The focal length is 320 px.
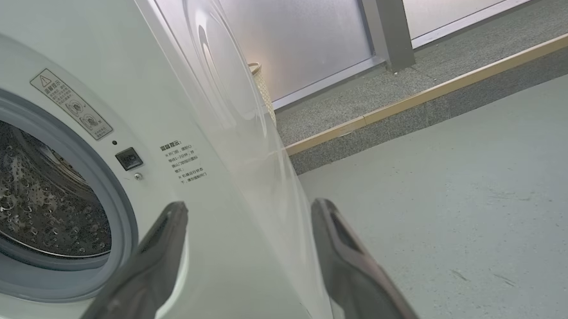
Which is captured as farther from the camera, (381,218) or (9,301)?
(381,218)

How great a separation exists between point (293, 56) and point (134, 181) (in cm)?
99.2

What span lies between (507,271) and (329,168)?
1.815 ft

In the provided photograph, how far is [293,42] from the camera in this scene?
119.1 cm

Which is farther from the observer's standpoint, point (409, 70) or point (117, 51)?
point (409, 70)

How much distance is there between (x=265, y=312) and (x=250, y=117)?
296 millimetres

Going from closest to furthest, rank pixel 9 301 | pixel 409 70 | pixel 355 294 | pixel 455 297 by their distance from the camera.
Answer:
pixel 355 294
pixel 9 301
pixel 455 297
pixel 409 70

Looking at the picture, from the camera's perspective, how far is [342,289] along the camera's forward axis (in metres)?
0.084

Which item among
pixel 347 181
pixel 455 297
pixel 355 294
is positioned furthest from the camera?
pixel 347 181

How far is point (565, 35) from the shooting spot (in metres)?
0.941

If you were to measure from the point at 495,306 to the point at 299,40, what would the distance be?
985 mm

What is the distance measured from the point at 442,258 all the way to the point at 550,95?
0.644 meters

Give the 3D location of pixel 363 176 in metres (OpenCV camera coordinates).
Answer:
(0.226, 0.051, 0.952)

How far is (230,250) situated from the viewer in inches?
14.56

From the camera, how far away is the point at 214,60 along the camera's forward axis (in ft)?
1.387

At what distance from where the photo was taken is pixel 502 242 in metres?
0.635

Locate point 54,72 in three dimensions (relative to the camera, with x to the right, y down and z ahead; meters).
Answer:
(-0.214, -0.082, 0.272)

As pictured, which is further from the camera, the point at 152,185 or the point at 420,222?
the point at 420,222

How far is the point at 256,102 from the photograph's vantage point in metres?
0.625

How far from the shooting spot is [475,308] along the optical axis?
1.811 ft

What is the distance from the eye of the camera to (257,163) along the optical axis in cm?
45.2

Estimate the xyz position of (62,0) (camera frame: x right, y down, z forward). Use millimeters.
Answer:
(-177, -129, 234)

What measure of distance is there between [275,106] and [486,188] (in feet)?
2.423
